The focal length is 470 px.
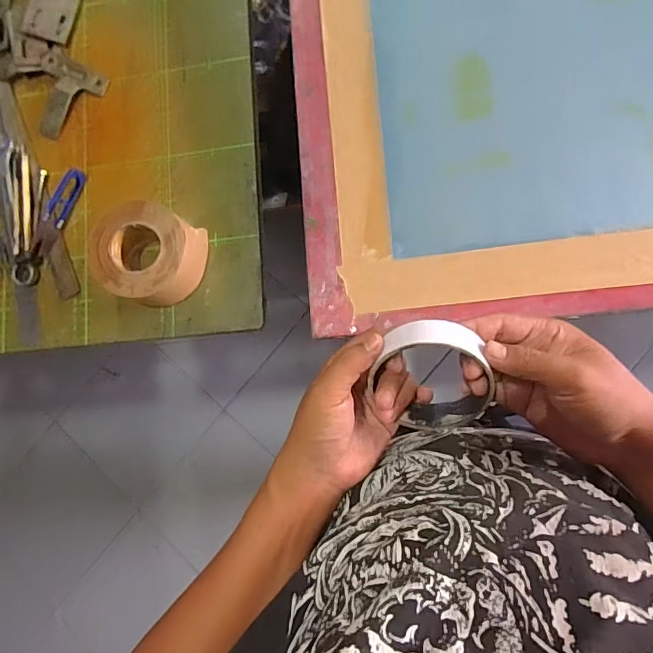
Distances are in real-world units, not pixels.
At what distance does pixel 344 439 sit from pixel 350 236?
216 millimetres

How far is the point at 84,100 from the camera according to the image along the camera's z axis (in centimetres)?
56.2

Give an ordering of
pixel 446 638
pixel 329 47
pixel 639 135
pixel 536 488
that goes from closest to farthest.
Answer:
pixel 446 638, pixel 536 488, pixel 639 135, pixel 329 47

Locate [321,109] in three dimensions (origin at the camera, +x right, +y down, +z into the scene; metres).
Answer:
(-0.004, -0.210, 0.474)

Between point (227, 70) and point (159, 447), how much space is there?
1.253 meters

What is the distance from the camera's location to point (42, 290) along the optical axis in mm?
544

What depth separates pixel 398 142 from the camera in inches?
17.92

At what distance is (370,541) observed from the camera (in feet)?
0.920

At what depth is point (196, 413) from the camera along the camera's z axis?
1.486 metres

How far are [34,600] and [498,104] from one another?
1.866 m

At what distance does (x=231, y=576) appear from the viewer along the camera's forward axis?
0.319 metres

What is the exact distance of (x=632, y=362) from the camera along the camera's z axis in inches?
48.47

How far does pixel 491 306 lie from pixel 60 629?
5.441ft

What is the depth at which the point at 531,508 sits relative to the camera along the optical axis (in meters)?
0.262

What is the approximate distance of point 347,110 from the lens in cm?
46.8

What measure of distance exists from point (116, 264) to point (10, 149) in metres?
0.229

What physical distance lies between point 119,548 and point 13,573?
37.5 cm

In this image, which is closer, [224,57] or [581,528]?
[581,528]

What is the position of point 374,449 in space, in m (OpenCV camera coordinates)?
(0.036, 0.092, 0.348)

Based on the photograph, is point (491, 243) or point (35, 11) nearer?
point (491, 243)

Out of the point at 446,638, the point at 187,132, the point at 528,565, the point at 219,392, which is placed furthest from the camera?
the point at 219,392

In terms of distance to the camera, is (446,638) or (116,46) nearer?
(446,638)

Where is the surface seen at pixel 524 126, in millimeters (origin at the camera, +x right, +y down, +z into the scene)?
(181, -181, 434)
